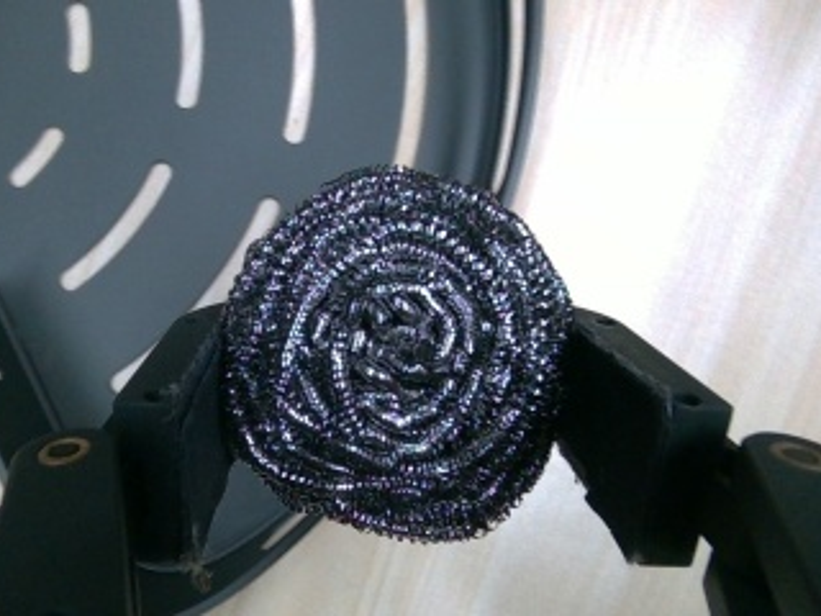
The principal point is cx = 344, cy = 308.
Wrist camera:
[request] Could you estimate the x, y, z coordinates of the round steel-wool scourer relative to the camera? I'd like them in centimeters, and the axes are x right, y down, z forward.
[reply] [0.8, 0.1, 8.3]
